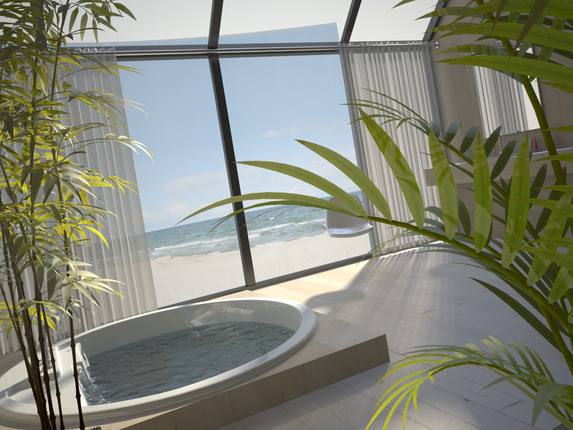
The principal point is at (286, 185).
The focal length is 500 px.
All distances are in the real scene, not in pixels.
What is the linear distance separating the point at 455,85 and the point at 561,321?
498cm

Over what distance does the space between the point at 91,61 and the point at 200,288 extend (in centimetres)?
1140

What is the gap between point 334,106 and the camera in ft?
50.6

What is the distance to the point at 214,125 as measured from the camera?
14.7 m

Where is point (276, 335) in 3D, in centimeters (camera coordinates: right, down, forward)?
(-6, 86, 282)

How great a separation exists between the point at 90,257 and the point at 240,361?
5.51 feet

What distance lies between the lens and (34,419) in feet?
6.11

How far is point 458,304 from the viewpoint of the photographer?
2.90 metres

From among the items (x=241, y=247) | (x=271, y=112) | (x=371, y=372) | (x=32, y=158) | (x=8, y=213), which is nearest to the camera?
(x=8, y=213)

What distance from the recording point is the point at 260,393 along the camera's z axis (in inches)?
76.5

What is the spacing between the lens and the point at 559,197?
0.73 m

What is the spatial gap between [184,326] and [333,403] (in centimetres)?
164

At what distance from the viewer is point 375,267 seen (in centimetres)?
436

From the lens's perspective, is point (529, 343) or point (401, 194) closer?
point (529, 343)

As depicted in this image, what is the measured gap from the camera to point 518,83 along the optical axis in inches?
177

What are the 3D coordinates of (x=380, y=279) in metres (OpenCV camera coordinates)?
(0.73, 0.74, 3.87)

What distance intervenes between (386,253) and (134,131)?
421 inches

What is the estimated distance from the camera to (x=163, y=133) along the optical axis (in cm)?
1427

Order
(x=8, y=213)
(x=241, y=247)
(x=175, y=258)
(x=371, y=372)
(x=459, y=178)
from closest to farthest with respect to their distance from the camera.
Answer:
(x=8, y=213)
(x=371, y=372)
(x=241, y=247)
(x=459, y=178)
(x=175, y=258)

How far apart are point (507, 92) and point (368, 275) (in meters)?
2.18

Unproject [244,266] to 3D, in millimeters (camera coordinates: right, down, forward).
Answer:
(-366, 706, 4290)

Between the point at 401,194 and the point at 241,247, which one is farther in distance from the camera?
the point at 401,194

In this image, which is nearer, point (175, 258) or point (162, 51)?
point (162, 51)
